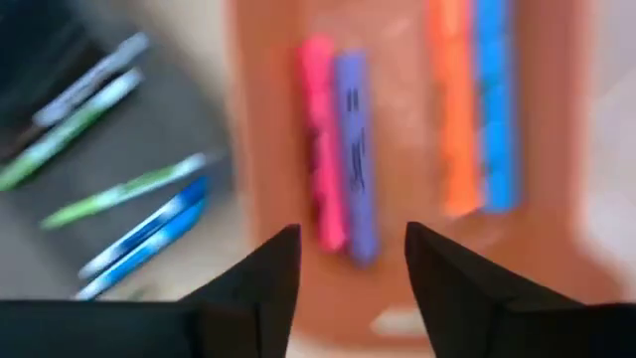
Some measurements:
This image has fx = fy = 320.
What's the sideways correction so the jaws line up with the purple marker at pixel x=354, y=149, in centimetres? Right: 1.0 centimetres
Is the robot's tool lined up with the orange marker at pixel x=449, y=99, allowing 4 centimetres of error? No
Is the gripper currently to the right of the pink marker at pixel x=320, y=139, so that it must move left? Yes
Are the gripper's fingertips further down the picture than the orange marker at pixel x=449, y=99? Yes
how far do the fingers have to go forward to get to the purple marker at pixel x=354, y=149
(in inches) Around 3.6 inches
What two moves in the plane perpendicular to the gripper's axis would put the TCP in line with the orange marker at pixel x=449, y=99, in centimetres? Right: 6.5 centimetres, then up: 3.4 centimetres
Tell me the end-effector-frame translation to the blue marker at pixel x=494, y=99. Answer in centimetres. Right: 8.9 centimetres, then up: 3.5 centimetres, then forward: 9.1 centimetres
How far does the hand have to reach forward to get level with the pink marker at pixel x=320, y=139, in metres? Around 0.095 metres
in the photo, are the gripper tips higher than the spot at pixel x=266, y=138 No
